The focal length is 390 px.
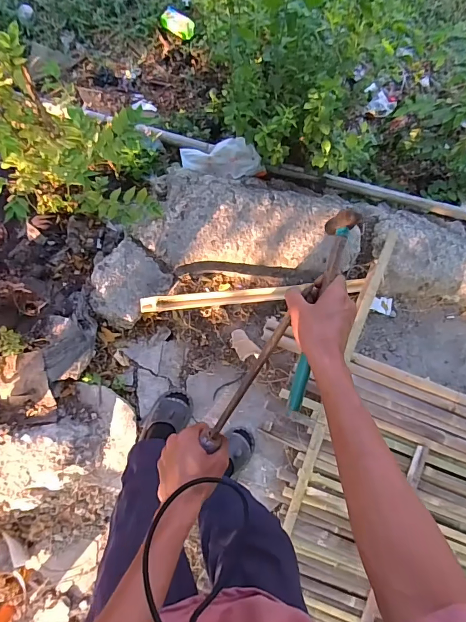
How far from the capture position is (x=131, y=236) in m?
1.440

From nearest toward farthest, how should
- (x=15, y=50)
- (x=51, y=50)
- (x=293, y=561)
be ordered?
1. (x=293, y=561)
2. (x=15, y=50)
3. (x=51, y=50)

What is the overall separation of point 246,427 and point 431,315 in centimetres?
90.6

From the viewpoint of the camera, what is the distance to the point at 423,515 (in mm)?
371

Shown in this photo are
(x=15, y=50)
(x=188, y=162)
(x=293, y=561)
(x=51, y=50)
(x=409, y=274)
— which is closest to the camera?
(x=293, y=561)

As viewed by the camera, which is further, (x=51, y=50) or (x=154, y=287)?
(x=51, y=50)

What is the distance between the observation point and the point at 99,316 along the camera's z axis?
1.382 meters

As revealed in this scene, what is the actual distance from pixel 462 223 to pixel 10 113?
75.43 inches

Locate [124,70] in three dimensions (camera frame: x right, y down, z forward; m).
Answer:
(-0.595, -1.323, 2.146)

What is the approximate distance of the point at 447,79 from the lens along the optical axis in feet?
7.020

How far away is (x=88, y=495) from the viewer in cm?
137.0

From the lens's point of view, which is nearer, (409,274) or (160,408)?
(160,408)

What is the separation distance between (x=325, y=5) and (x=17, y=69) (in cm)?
116.5

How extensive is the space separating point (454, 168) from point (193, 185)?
1293 millimetres

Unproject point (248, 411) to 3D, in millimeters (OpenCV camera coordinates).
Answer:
(60, 382, 1476)

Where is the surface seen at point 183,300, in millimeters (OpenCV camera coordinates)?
(-185, -41, 1465)

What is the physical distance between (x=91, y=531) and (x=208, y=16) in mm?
2454

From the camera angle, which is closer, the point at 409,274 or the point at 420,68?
the point at 409,274

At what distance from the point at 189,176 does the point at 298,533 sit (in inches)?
55.56

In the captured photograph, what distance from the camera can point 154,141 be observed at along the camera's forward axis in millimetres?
1809

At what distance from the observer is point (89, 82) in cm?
215.1

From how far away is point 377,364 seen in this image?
1.489m

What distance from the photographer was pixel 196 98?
84.14 inches
